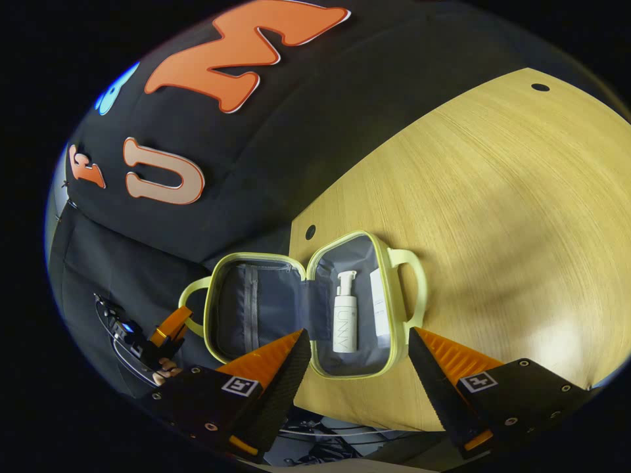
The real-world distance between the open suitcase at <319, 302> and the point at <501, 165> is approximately 47.1 cm.
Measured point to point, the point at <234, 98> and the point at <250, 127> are 9.5 cm apart.
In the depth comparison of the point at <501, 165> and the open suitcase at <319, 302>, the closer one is the point at <501, 165>.
